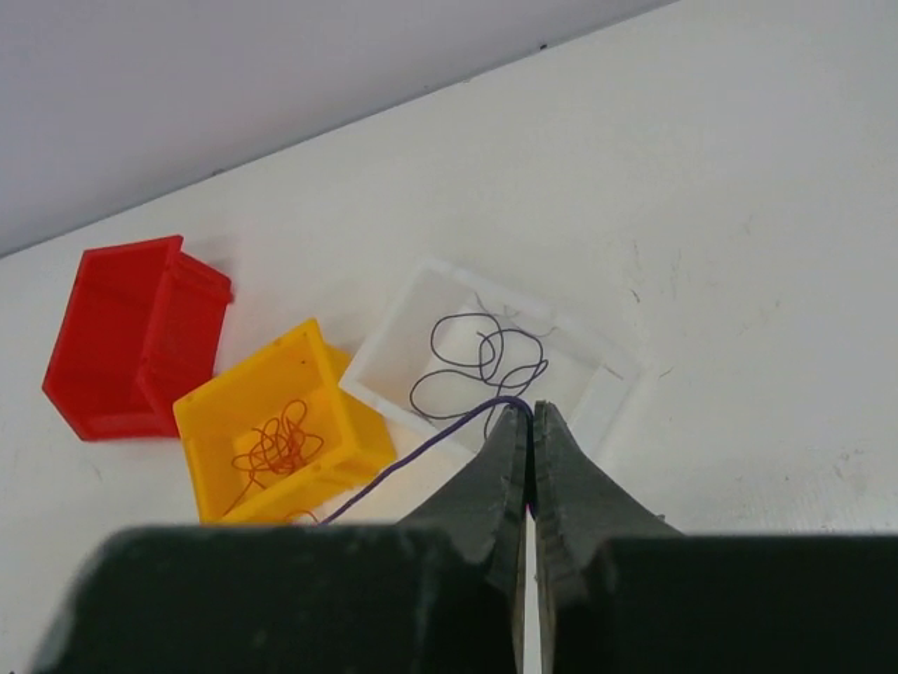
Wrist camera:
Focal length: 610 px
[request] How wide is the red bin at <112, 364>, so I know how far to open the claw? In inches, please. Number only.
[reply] 5.4
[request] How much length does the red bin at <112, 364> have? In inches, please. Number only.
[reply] 7.7
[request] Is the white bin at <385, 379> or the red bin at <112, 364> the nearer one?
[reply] white bin
